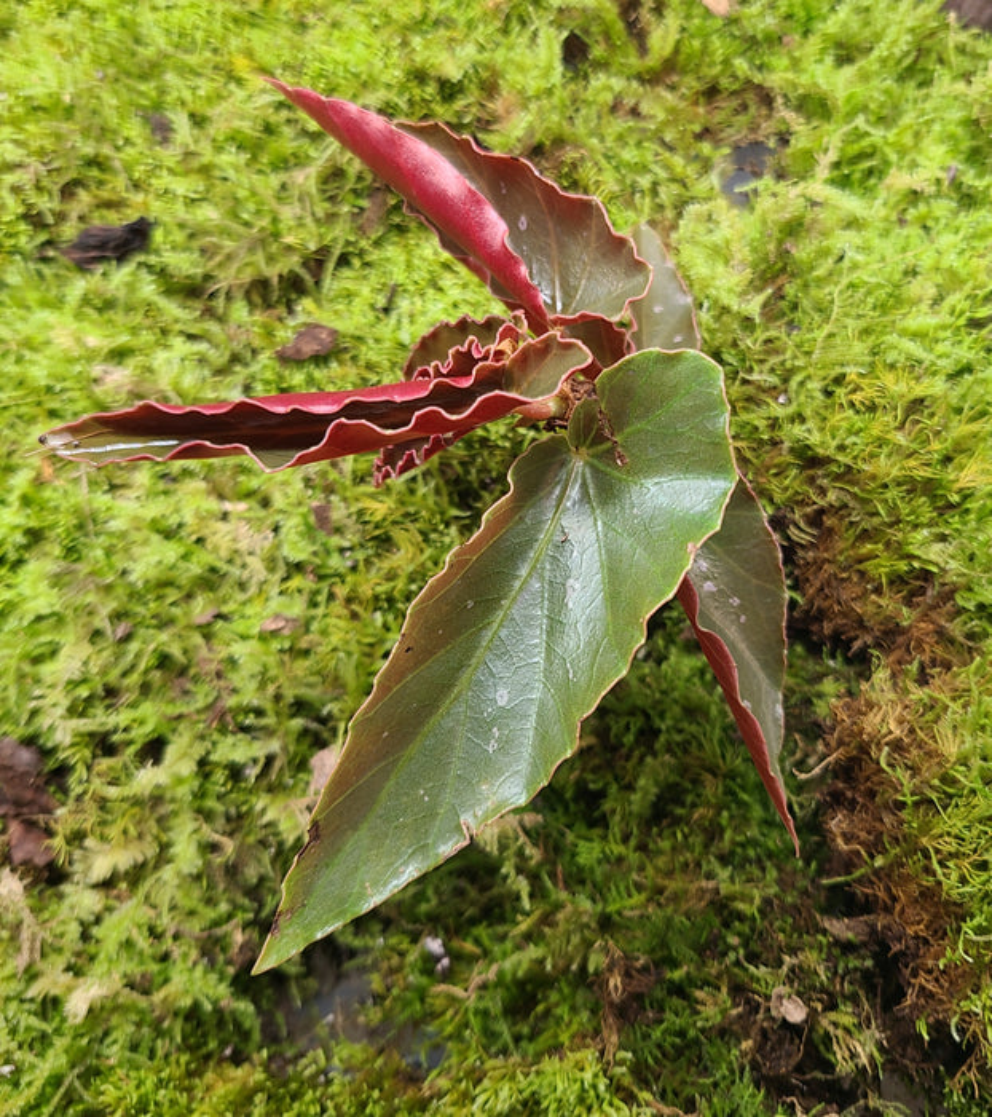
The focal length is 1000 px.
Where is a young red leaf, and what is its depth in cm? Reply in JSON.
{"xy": [329, 415], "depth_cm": 14.4}
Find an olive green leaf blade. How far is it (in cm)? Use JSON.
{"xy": [515, 639], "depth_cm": 15.5}
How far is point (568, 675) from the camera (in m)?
0.149
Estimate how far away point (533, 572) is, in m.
0.157
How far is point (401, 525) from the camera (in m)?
0.214
